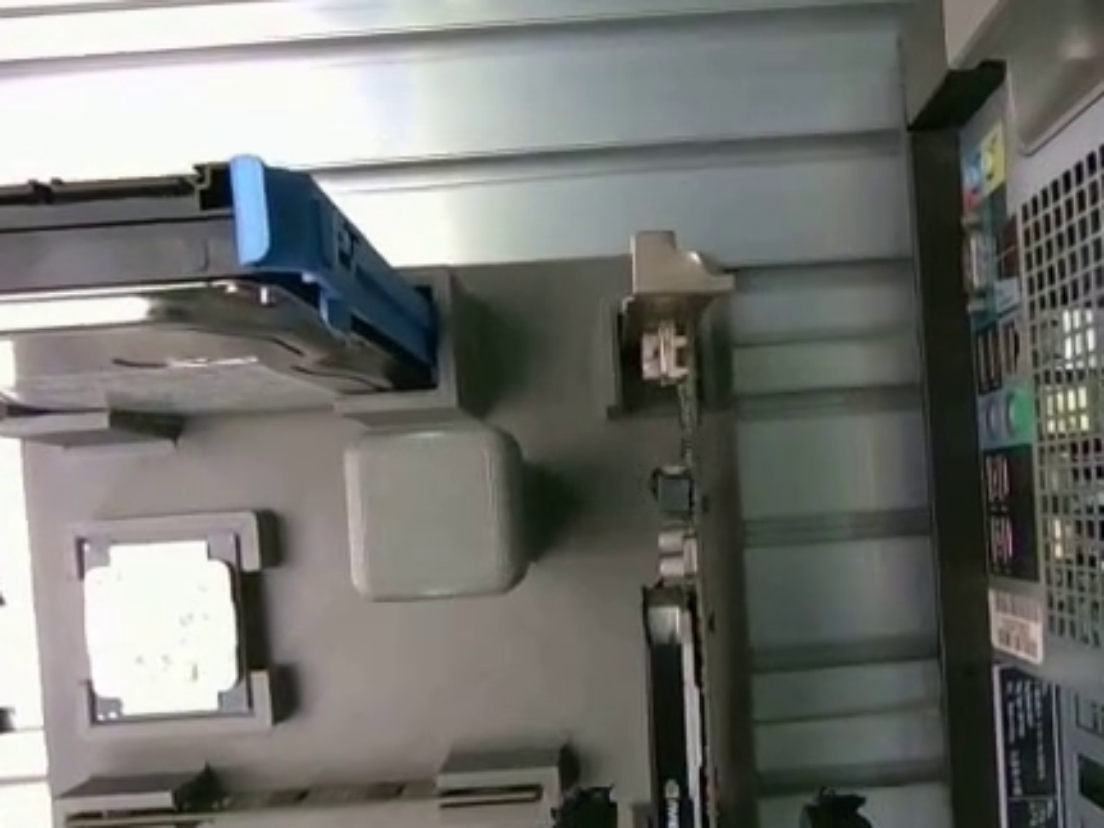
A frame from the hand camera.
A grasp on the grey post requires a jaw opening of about 29 millimeters.
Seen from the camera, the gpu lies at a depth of 238 millimeters.
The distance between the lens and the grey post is 169 millimeters.
